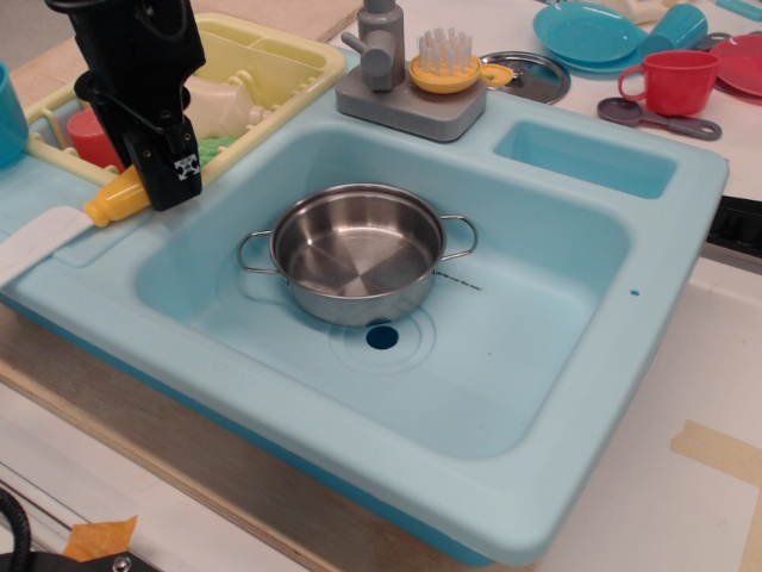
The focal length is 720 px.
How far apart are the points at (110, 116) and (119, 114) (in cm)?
0.5
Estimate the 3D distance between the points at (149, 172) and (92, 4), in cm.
7.3
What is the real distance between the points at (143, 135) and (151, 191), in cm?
2.8
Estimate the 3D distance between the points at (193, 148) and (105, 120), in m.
0.062
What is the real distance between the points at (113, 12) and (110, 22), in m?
0.004
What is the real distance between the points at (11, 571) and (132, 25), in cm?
21.8
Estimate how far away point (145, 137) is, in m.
0.320
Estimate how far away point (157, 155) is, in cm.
32.4
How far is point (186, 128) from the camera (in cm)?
32.4
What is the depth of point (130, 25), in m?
0.303
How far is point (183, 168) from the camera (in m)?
0.320
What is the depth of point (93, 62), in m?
0.315
